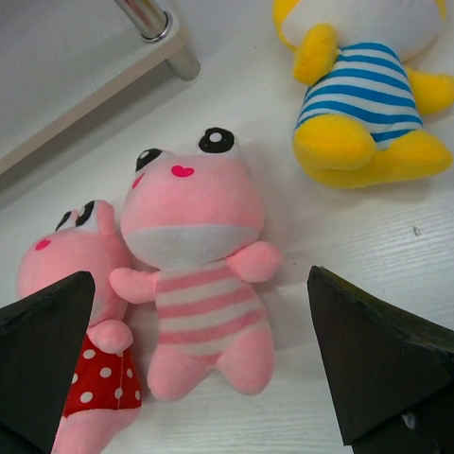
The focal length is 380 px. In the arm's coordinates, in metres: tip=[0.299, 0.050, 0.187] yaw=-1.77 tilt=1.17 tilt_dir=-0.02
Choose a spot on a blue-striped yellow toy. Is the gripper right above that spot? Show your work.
Blue-striped yellow toy: pixel (367, 85)
Spot straight below the gripper: (289, 302)
Error right in the picture ≈ 0.074 m
Error up in the picture ≈ 0.126 m
Picture right, in the arm's axes = (cos(yaw), sin(yaw)) = (cos(-1.77), sin(-1.77)) = (-0.198, -0.980)
Picture up, in the arm's axes = (-sin(yaw), cos(yaw)) = (0.980, -0.198)
Move = error right × picture right + error up × picture up = 0.074 × (-0.198, -0.980) + 0.126 × (0.980, -0.198) = (0.109, -0.097) m
New position = tip + move = (0.299, 0.050) + (0.109, -0.097) = (0.408, -0.047) m
Length of the move = √(0.109² + (-0.097)²) = 0.146 m
Lined up (within 0.02 m)? 0.146 ≥ 0.02, so no
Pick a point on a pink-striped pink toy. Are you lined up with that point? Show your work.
Pink-striped pink toy: pixel (197, 274)
Spot straight below the gripper: (289, 302)
Error right in the picture ≈ -0.048 m
Error up in the picture ≈ 0.017 m
Picture right, in the arm's axes = (cos(yaw), sin(yaw)) = (cos(-1.77), sin(-1.77)) = (-0.198, -0.980)
Picture up, in the arm's axes = (-sin(yaw), cos(yaw)) = (0.980, -0.198)
Move = error right × picture right + error up × picture up = -0.048 × (-0.198, -0.980) + 0.017 × (0.980, -0.198) = (0.026, 0.044) m
New position = tip + move = (0.299, 0.050) + (0.026, 0.044) = (0.325, 0.094) m
Length of the move = √(0.026² + 0.044²) = 0.051 m
Lined up (within 0.02 m)? 0.051 ≥ 0.02, so no
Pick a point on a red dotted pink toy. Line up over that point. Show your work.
Red dotted pink toy: pixel (88, 369)
Spot straight below the gripper: (289, 302)
Error right in the picture ≈ -0.139 m
Error up in the picture ≈ -0.048 m
Picture right, in the arm's axes = (cos(yaw), sin(yaw)) = (cos(-1.77), sin(-1.77)) = (-0.198, -0.980)
Picture up, in the arm's axes = (-sin(yaw), cos(yaw)) = (0.980, -0.198)
Move = error right × picture right + error up × picture up = -0.139 × (-0.198, -0.980) + (-0.048) × (0.980, -0.198) = (-0.020, 0.146) m
New position = tip + move = (0.299, 0.050) + (-0.020, 0.146) = (0.279, 0.196) m
Length of the move = √((-0.020)² + 0.146²) = 0.147 m
Lined up before moving (within 0.02 m)? 0.147 ≥ 0.02, so no
